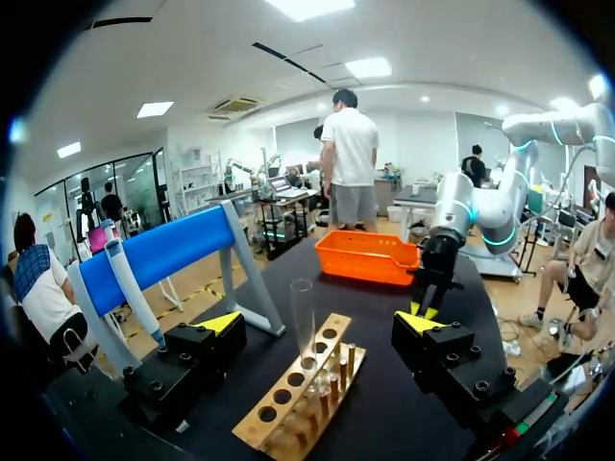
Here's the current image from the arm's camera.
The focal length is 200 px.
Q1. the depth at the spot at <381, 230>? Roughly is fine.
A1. 3.2 m

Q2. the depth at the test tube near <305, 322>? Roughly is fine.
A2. 0.2 m

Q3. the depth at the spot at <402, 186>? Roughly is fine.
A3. 4.4 m

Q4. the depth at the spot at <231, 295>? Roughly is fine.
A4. 0.4 m

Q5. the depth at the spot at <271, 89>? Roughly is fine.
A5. 2.9 m

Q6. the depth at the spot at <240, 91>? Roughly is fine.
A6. 2.7 m

